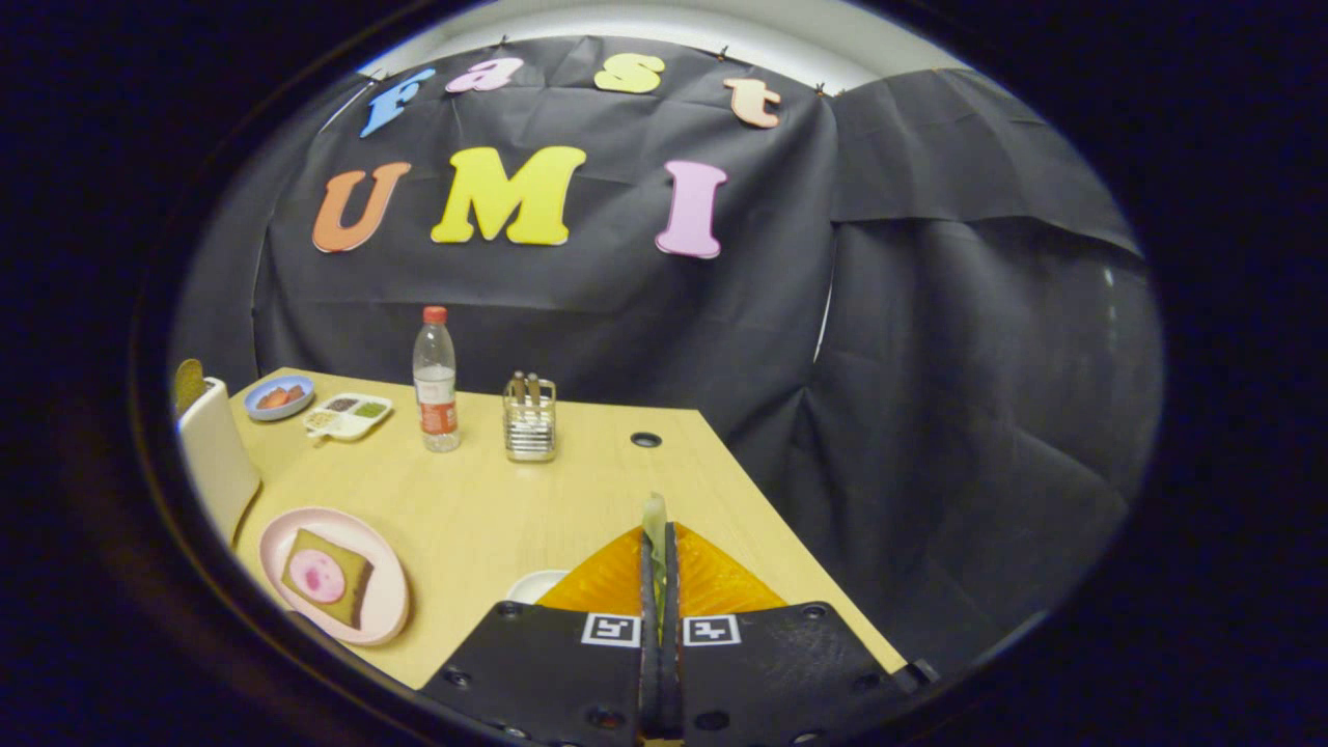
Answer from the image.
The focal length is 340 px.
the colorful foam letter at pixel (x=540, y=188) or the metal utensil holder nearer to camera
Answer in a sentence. Comparing the colorful foam letter at pixel (x=540, y=188) with the metal utensil holder, the nearer to the camera is the metal utensil holder.
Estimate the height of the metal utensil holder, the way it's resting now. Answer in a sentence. In this pose, the height of the metal utensil holder is 108mm.
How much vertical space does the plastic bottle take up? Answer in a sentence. As it sits, the plastic bottle is 234mm tall.
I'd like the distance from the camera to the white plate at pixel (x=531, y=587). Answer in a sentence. Judging by eye, the white plate at pixel (x=531, y=587) is 217mm from the camera.
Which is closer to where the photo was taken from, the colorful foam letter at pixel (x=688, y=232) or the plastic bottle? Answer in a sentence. Between the colorful foam letter at pixel (x=688, y=232) and the plastic bottle, the lens is nearest to the plastic bottle.
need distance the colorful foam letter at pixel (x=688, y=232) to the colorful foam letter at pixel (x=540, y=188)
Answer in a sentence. The distance of the colorful foam letter at pixel (x=688, y=232) from the colorful foam letter at pixel (x=540, y=188) is about 393mm.
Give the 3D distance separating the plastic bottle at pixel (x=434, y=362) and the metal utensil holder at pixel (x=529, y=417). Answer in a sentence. The metal utensil holder at pixel (x=529, y=417) lies at a distance from the plastic bottle at pixel (x=434, y=362) of about 167mm.
